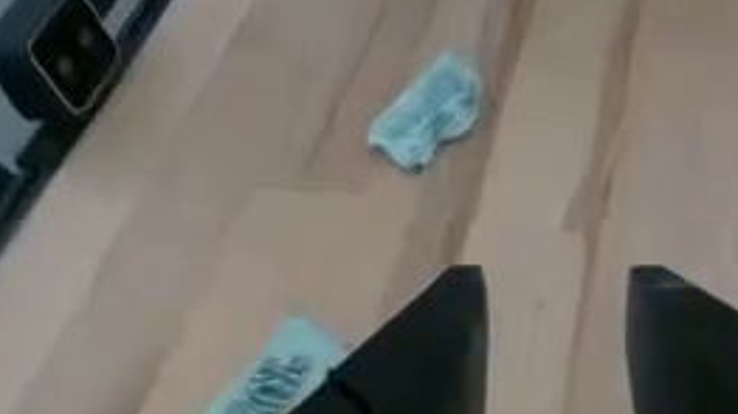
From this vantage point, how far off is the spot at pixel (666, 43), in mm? Around 366 mm.
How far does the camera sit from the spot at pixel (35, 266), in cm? Around 36.9 cm.
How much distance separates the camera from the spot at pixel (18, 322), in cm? Around 35.3 cm.
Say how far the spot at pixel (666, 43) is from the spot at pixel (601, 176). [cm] Around 7.6 cm.
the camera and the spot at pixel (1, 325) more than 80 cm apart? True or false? False.
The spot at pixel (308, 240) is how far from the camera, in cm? Around 34.6 cm.
